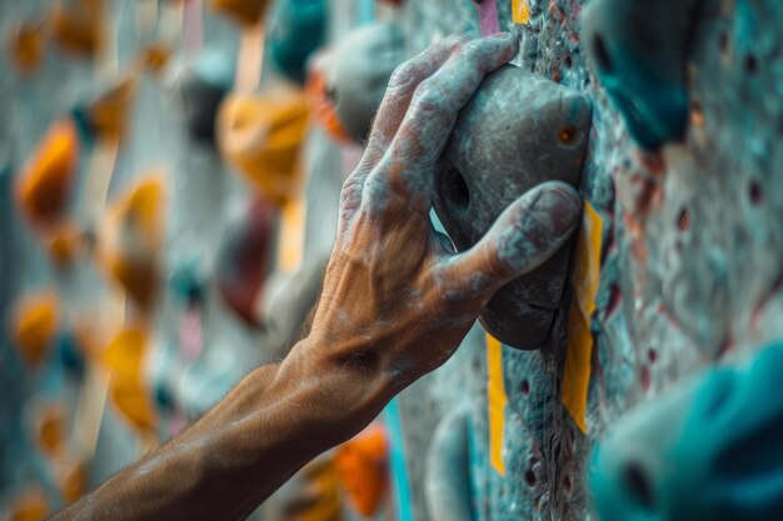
closer one? the yellow strip on wall at (582, 315) / the orange climbing hold at (135, 240)

the yellow strip on wall

How far does the gray climbing hold at (505, 170) lie from the point of view of this shot?

29.4 inches

